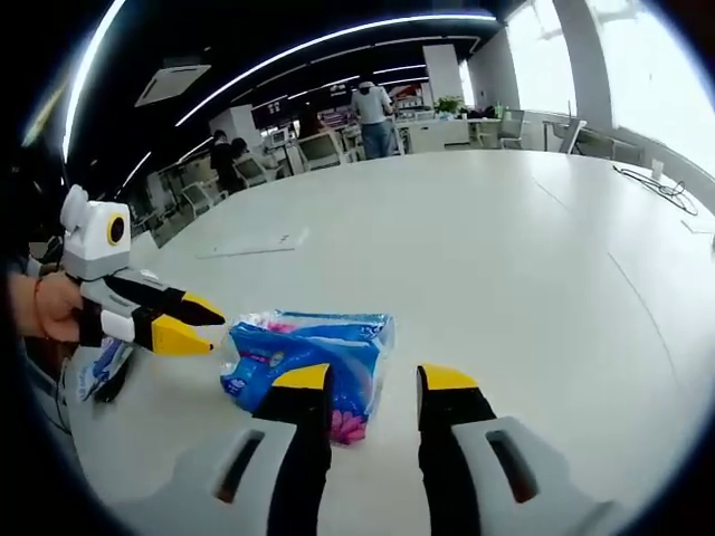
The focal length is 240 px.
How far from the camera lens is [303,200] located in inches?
22.12

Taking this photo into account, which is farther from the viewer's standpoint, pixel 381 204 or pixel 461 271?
pixel 381 204

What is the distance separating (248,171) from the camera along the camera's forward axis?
2486 mm

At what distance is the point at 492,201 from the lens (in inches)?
13.78

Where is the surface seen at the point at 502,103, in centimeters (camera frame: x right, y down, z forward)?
(266.4, -314.2, 336.5)

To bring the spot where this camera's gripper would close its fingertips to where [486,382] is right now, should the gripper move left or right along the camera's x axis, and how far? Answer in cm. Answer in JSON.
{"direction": "right", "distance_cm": 6.9}

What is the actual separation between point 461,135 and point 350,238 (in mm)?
5399

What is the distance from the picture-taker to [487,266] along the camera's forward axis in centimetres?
22.7

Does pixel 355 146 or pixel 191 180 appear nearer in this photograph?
pixel 355 146

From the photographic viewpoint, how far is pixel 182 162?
3819 mm

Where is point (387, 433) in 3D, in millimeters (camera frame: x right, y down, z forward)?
(12, 110, 120)

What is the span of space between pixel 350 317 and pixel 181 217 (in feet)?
18.517

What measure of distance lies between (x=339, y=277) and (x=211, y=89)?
16.940ft

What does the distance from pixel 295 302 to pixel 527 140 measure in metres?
3.152

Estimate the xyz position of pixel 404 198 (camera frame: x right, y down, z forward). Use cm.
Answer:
(6.7, -11.6, 42.5)

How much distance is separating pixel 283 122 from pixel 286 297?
11.703 ft

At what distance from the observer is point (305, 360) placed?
0.498 feet

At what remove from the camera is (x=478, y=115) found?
2540mm

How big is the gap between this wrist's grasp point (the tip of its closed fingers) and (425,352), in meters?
0.052

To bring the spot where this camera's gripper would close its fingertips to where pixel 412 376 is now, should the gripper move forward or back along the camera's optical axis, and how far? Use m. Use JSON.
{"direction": "forward", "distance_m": 0.024}

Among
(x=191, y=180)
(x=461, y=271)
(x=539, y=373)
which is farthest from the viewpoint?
(x=191, y=180)

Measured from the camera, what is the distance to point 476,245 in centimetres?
26.2

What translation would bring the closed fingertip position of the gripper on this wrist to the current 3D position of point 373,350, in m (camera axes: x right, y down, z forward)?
(-0.008, -0.001, 0.009)

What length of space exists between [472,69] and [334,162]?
4.839 meters

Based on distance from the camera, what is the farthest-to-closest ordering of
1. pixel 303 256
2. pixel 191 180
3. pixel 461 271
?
1. pixel 191 180
2. pixel 303 256
3. pixel 461 271

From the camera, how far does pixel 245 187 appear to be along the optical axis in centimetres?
272.1
